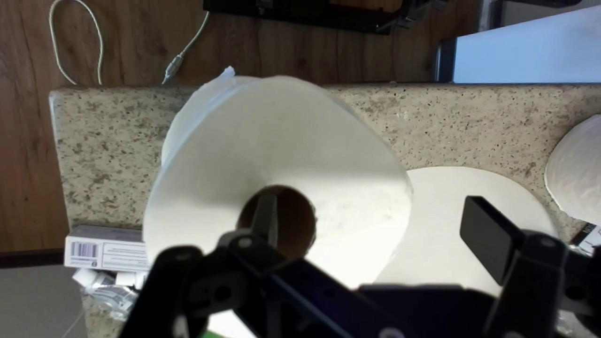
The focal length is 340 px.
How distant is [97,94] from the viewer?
1.145 ft

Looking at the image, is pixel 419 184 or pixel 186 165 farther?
pixel 419 184

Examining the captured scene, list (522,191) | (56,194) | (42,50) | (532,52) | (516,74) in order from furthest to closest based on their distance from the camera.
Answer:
(56,194) > (42,50) > (516,74) > (532,52) > (522,191)

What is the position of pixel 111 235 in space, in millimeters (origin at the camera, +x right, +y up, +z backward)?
(-201, -69, -361)

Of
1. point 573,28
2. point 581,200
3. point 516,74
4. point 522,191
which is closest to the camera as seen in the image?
point 581,200

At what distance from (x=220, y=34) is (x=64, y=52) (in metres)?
0.487

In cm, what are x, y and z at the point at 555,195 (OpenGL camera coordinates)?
(32.6, -3.4, -44.7)

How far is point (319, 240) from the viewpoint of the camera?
0.564ft

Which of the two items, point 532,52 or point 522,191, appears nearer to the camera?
point 522,191

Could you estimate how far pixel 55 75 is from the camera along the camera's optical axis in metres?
1.091

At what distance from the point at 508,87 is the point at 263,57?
2.950ft

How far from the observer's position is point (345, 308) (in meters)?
0.078

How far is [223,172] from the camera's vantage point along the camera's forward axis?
15.4 cm

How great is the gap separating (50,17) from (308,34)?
800 millimetres

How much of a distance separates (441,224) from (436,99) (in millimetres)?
201

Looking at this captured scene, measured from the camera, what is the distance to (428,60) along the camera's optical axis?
1264 mm

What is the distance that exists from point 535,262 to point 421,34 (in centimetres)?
130.0

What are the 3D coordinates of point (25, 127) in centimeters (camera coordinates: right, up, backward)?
(-89.3, 13.5, -110.8)

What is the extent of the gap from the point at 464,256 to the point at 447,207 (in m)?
0.152

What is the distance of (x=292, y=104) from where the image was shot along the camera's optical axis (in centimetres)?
15.0

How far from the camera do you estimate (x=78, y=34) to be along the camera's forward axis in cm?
107.9

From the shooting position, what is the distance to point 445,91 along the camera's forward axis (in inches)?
15.95
